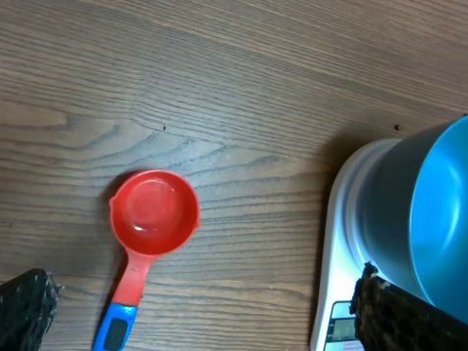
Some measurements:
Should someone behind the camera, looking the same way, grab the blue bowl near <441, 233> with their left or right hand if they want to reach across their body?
left
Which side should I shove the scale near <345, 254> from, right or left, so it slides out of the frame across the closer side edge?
left
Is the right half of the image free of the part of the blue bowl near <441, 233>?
no
